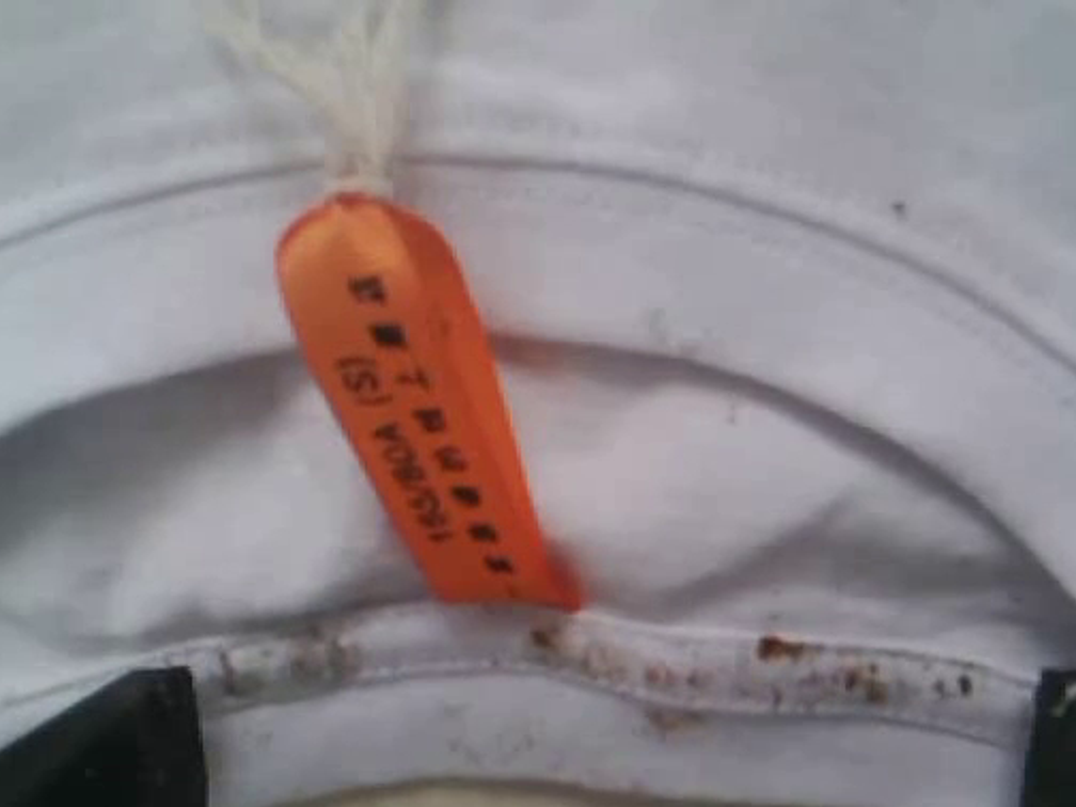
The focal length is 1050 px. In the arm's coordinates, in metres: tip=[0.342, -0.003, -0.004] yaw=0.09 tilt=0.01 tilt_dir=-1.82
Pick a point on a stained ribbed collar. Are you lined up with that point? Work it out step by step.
Stained ribbed collar: at (637, 684)
Spot straight below the gripper: (625, 693)
Error right in the picture ≈ 0.001 m
Error up in the picture ≈ 0.002 m
Picture right, in the arm's axes = (cos(yaw), sin(yaw)) = (cos(0.09), sin(0.09)) = (0.996, 0.090)
Picture up, in the arm's axes = (-sin(yaw), cos(yaw)) = (-0.090, 0.996)
Move = error right · picture right + error up · picture up = 0.001 · (0.996, 0.090) + 0.002 · (-0.090, 0.996) = (0.001, 0.002) m
New position = tip + move = (0.342, -0.003) + (0.001, 0.002) = (0.343, -0.001) m
Length of the move = √(0.001² + 0.002²) = 0.002 m
Lined up (within 0.02 m)? 0.002 < 0.02, so yes
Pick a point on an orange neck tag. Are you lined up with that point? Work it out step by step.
Orange neck tag: at (413, 408)
Spot straight below the gripper: (625, 693)
Error right in the picture ≈ -0.022 m
Error up in the picture ≈ 0.040 m
Picture right, in the arm's axes = (cos(yaw), sin(yaw)) = (cos(0.09), sin(0.09)) = (0.996, 0.090)
Picture up, in the arm's axes = (-sin(yaw), cos(yaw)) = (-0.090, 0.996)
Move = error right · picture right + error up · picture up = -0.022 · (0.996, 0.090) + 0.040 · (-0.090, 0.996) = (-0.026, 0.038) m
New position = tip + move = (0.342, -0.003) + (-0.026, 0.038) = (0.316, 0.035) m
Length of the move = √((-0.026)² + 0.038²) = 0.046 m
Lined up (within 0.02 m)? 0.046 ≥ 0.02, so no
